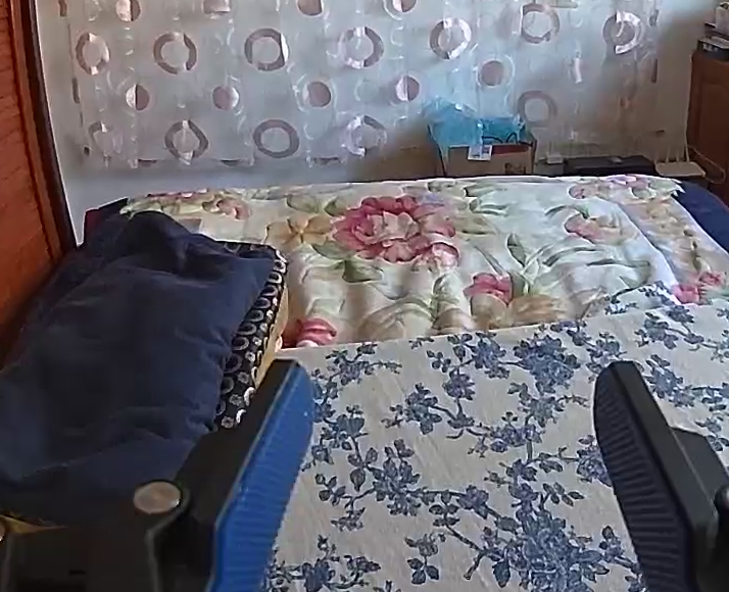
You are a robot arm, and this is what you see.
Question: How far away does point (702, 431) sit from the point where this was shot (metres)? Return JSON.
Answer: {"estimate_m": 0.400}

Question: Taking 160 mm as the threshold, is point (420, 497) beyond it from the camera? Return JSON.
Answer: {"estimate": true}

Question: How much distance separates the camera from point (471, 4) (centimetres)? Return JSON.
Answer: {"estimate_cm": 192.3}

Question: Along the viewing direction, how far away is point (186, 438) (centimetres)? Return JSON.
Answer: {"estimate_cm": 34.2}

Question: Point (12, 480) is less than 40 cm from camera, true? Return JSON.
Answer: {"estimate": true}

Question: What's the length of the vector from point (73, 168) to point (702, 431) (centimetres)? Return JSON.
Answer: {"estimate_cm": 225.6}

